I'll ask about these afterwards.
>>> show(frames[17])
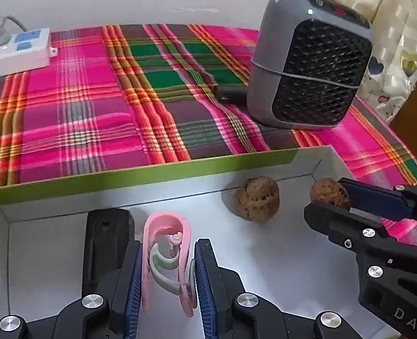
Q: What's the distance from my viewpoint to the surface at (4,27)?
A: 9.6 inches
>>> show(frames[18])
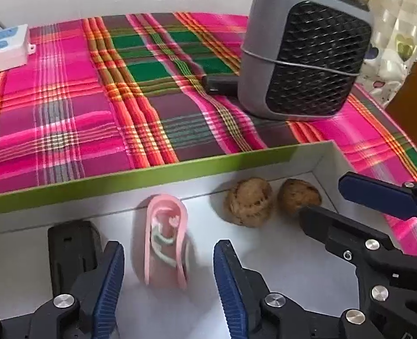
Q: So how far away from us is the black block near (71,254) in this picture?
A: 4.4 inches
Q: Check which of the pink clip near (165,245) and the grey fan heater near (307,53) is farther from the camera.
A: The grey fan heater
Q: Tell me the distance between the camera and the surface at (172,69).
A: 10.5 inches
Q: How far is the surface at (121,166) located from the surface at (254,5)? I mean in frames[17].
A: 19.4 inches
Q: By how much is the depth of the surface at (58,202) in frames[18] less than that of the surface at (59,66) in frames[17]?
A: 5.5 inches
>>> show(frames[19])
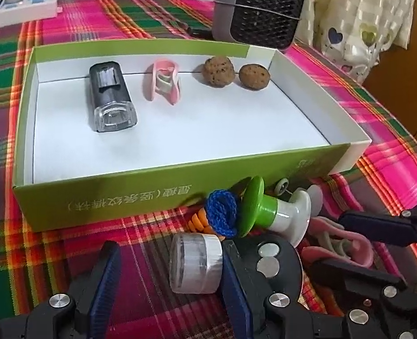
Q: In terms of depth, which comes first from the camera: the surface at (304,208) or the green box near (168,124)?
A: The surface at (304,208)
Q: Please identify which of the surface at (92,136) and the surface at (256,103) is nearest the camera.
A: The surface at (92,136)
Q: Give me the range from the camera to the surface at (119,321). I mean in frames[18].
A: 4.5 inches
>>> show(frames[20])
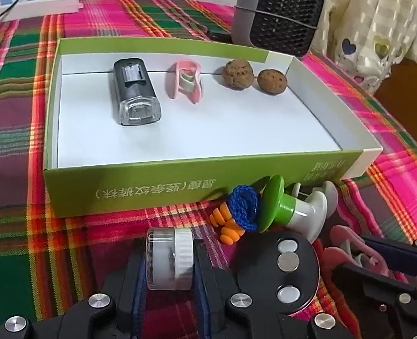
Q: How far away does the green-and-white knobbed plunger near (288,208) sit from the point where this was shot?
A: 5.4 inches
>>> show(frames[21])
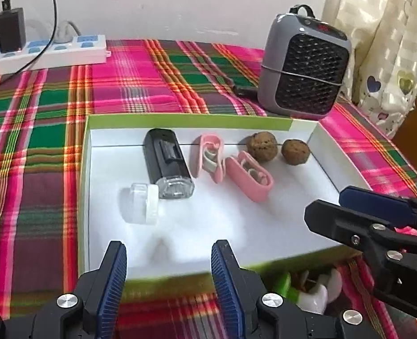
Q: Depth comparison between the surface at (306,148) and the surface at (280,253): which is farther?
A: The surface at (306,148)
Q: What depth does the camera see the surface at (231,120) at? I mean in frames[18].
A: 8.9 inches
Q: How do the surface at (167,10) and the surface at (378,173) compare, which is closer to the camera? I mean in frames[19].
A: The surface at (378,173)
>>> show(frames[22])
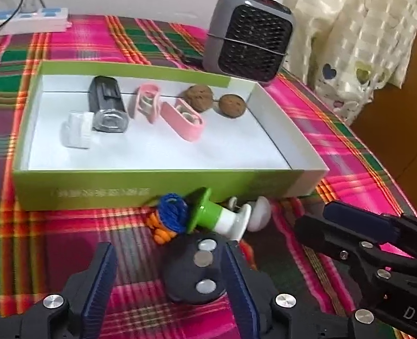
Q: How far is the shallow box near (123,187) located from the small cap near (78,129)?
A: 2.4 inches
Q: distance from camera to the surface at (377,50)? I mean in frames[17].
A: 21.8 inches
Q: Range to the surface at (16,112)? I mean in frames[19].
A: 6.4 inches
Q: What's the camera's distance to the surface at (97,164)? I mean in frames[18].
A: 6.7 inches
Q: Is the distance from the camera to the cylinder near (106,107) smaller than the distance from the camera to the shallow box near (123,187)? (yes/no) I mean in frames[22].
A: No
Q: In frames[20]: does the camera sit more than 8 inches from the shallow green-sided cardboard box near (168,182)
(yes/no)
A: No
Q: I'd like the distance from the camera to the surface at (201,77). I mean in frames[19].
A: 9.8 inches
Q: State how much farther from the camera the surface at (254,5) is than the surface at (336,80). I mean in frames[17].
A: 11.0 inches
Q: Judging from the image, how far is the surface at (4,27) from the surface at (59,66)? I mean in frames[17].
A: 4.4 inches
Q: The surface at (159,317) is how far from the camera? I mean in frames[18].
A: 4.7 inches
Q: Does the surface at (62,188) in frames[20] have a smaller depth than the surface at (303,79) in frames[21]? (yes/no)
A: Yes
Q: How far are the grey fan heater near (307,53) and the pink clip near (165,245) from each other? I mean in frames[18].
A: 6.6 inches
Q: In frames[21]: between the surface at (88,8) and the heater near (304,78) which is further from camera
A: The surface at (88,8)
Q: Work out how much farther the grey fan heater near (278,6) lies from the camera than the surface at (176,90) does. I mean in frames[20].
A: 3.0 inches
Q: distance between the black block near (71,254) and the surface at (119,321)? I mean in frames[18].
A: 1.6 inches
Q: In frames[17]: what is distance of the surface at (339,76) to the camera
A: 8.5 inches
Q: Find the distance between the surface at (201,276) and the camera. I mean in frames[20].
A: 3.6 inches
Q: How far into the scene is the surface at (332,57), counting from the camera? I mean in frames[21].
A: 11.6 inches
